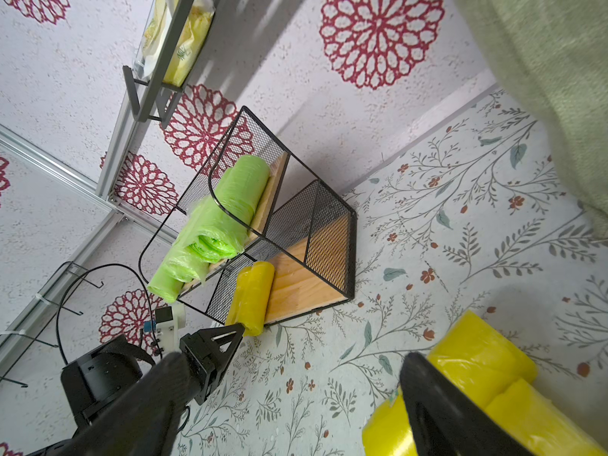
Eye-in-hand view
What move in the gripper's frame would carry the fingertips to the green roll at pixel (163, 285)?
left 22.6 centimetres, down 19.6 centimetres, forward 28.2 centimetres
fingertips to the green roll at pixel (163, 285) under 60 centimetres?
yes
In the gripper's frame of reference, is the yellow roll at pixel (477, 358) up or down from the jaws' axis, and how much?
down 7.0 centimetres
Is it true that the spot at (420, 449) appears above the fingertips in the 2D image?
no
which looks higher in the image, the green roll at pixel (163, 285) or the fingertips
the green roll at pixel (163, 285)
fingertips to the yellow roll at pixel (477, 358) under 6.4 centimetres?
no
